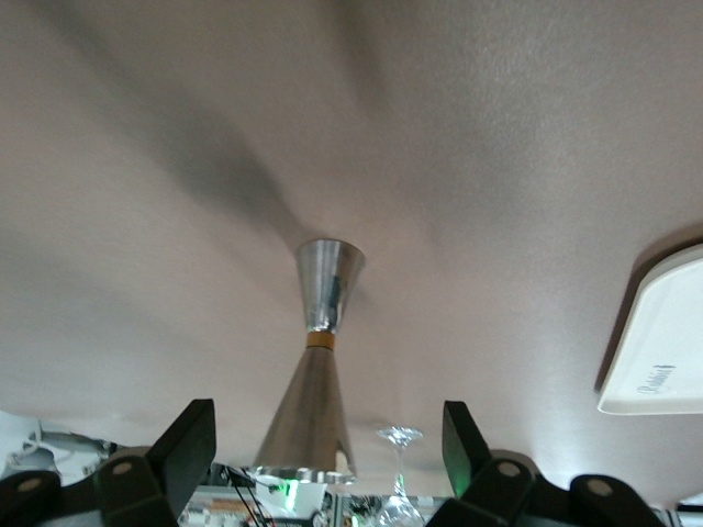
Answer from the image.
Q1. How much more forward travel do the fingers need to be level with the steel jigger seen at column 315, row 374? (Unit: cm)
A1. 3.4 centimetres.

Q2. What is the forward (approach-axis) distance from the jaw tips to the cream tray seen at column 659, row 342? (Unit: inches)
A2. 5.7 inches.

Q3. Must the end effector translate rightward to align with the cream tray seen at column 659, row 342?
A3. Yes.

